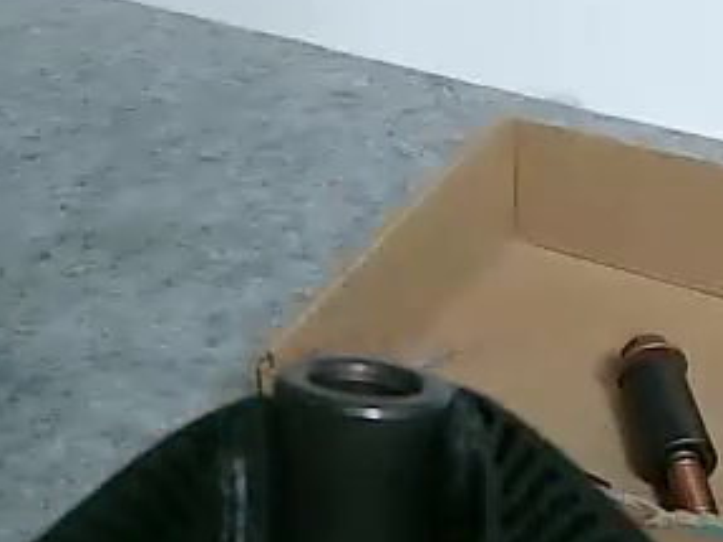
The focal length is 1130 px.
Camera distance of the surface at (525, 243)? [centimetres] approximately 40.0 cm
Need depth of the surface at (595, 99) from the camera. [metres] approximately 0.498 m
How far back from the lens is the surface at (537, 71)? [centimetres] approximately 50.6 cm
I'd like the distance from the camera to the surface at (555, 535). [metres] approximately 0.104 m
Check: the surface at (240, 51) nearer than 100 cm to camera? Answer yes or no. yes
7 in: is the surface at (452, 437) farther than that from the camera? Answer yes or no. no
